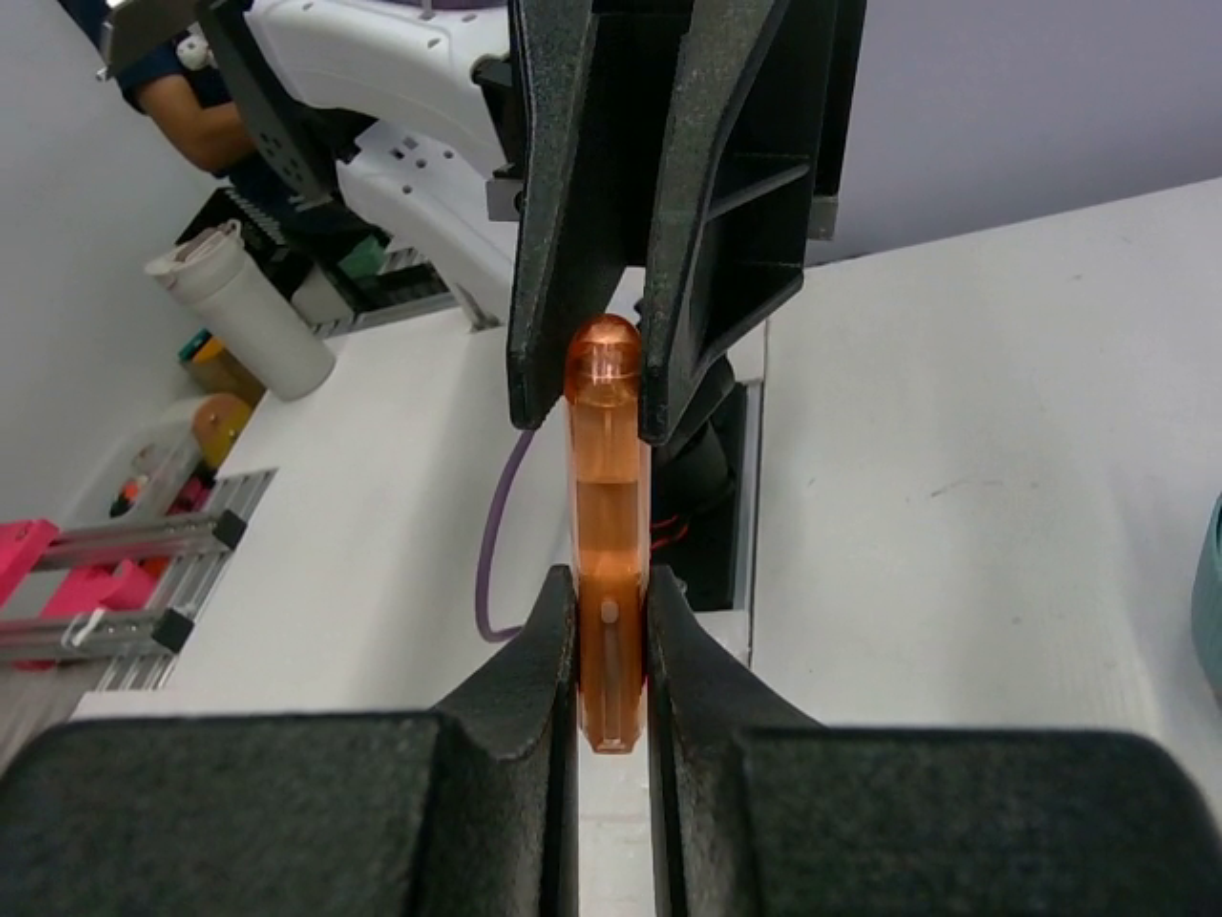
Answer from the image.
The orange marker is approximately 12 millimetres in width.
